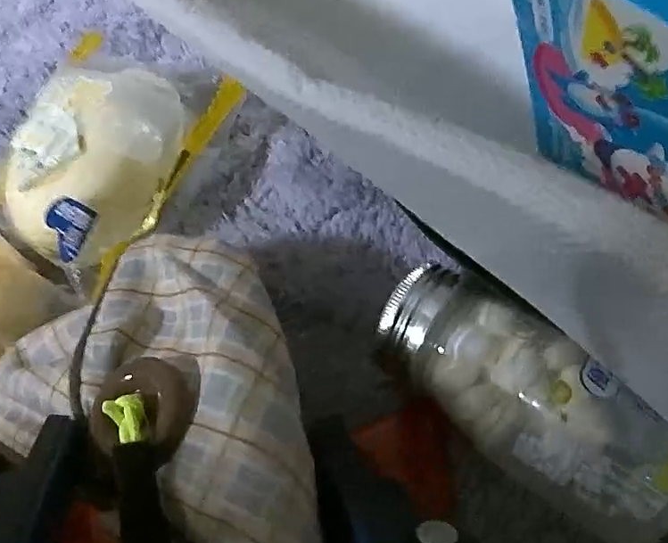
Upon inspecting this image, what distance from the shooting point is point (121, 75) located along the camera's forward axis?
0.167 m

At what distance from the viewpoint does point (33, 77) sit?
241 mm

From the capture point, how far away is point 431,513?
123 mm

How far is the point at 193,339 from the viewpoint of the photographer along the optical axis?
10.9cm

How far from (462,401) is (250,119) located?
4.82 inches

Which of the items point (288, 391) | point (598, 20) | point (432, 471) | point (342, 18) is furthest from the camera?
point (342, 18)

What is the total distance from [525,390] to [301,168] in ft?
0.322

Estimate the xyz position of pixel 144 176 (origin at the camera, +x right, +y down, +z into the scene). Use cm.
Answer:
(-5.8, -3.0, 16.1)

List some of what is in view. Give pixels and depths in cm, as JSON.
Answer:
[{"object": "plaid pouch", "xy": [202, 349], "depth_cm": 10.6}]

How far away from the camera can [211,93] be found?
0.168m

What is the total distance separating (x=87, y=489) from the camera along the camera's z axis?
0.327 feet

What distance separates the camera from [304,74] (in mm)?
76

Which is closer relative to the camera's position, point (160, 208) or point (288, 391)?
point (288, 391)

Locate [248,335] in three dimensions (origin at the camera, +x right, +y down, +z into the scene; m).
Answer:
(-0.017, 0.013, 0.108)

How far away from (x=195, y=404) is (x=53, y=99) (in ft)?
0.476

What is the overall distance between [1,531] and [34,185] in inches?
5.32

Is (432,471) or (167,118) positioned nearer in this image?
(432,471)

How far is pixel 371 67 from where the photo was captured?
0.178 meters
